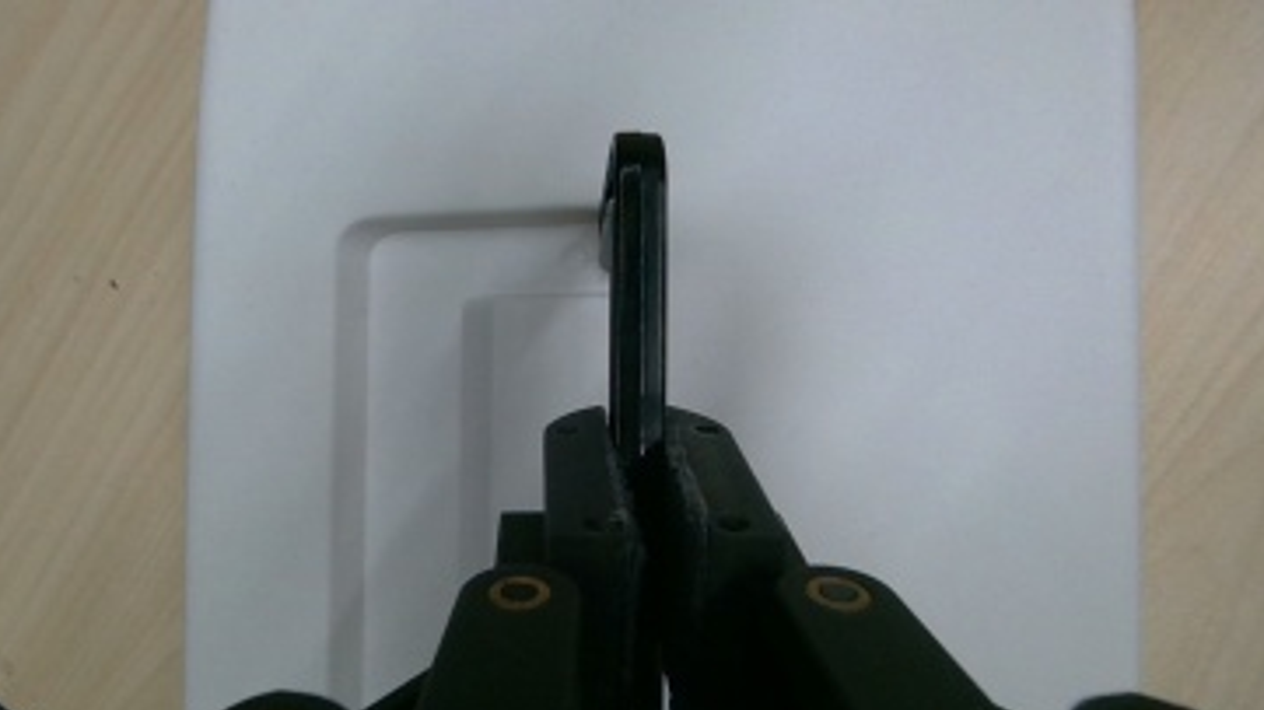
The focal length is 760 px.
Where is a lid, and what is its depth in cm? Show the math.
Location: (905, 316)
Endpoints: (194, 368), (1136, 368)
Span in pixels = 1136 - 194 = 942 px
Actual span ≈ 22.1 cm
Distance from the camera = focal length · actual span / span in pixels = 760 · 22.1 / 942 = 17.8 cm
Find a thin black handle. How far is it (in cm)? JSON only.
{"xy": [635, 292], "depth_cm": 10.2}
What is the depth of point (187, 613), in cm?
19.1
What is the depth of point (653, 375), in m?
0.103
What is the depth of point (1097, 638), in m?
0.162
